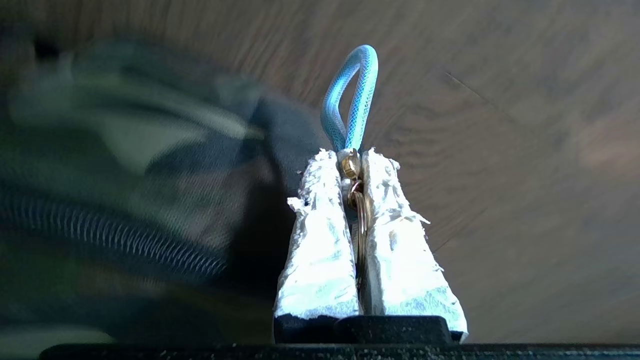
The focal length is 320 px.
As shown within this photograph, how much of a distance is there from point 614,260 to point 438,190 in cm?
22.0

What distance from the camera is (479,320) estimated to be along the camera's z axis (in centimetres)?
40.6

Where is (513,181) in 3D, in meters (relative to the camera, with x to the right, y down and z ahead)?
(0.167, -0.001, 0.279)

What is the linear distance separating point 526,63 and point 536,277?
249 millimetres

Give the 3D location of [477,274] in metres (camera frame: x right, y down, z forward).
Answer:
(0.172, 0.101, 0.353)

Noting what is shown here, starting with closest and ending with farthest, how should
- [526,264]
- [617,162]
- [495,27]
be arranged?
1. [495,27]
2. [617,162]
3. [526,264]

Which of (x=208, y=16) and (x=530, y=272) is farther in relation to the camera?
(x=530, y=272)

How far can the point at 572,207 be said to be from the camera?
29.3 cm

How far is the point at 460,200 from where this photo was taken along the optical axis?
29.3cm

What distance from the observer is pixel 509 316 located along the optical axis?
0.399m

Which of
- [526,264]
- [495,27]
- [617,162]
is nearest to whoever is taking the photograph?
[495,27]

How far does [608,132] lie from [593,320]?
28.5cm

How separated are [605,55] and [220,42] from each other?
10.26 inches

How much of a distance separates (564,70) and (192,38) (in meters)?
0.258

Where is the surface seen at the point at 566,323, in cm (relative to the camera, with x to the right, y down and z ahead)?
(31.1, 17.9, 40.6)

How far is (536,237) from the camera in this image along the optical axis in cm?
31.7

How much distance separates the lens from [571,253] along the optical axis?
329 millimetres

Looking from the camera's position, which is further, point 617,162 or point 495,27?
point 617,162

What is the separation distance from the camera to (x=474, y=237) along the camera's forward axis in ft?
1.049

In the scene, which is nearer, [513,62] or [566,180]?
[513,62]

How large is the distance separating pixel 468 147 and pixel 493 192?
0.186 ft

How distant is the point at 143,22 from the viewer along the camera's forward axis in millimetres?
217

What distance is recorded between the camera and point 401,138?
25.9cm
